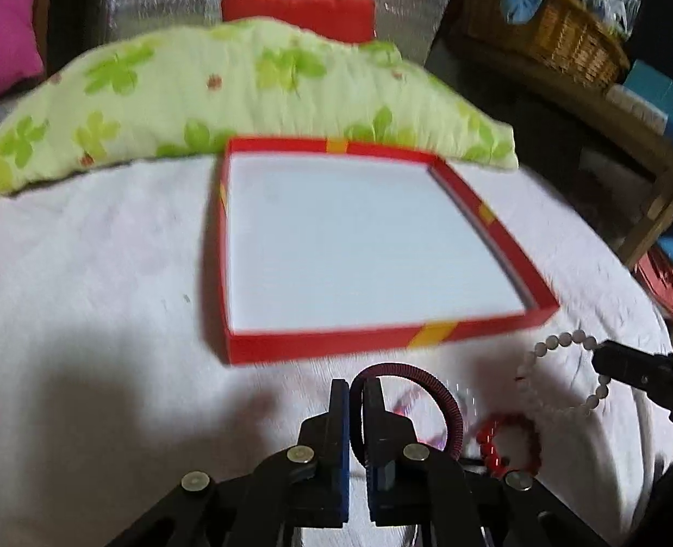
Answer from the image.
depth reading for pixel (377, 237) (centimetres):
28.9
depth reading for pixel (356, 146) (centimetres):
38.8
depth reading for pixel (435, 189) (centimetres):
38.8
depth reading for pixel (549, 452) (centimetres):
17.3
